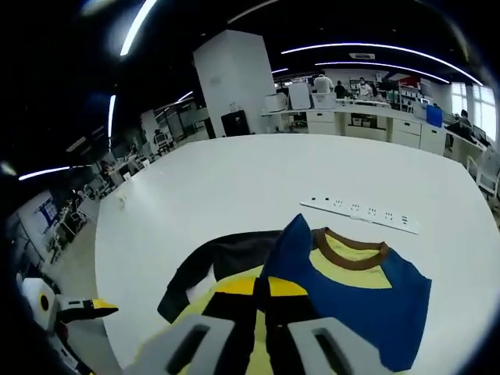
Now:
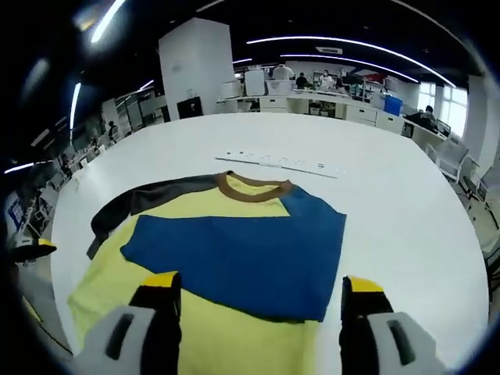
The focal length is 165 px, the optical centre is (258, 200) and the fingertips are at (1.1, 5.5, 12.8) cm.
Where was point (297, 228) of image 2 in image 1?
[396, 301]
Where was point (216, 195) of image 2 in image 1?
[317, 258]
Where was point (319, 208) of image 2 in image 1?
[411, 275]
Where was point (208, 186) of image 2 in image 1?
[307, 246]
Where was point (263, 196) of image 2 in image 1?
[366, 263]
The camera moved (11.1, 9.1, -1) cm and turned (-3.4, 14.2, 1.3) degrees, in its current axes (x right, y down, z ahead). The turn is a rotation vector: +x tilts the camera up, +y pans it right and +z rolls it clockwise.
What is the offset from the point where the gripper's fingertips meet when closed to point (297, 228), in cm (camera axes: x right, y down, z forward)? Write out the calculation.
In image 1: (396, 301)
Lens distortion: too large to triangulate
Estimated depth ≈ 20.6 cm
Right of the camera ≈ 5.0 cm
Down from the camera ≈ 3.6 cm
Offset = (right, down, depth) - fingertips = (5.0, 3.6, 20.6) - (1.1, 5.5, 12.8) = (3.9, -1.9, 7.8) cm
Is that point where the fingertips would close? no
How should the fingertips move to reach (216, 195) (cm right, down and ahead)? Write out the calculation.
In image 1: (317, 258)
Lens distortion: too large to triangulate
Estimated depth ≈ 27.6 cm
Right of the camera ≈ -7.2 cm
Down from the camera ≈ -0.8 cm
Offset = (right, down, depth) - fingertips = (-7.2, -0.8, 27.6) - (1.1, 5.5, 12.8) = (-8.3, -6.3, 14.8) cm
Is that point where the fingertips would close? no
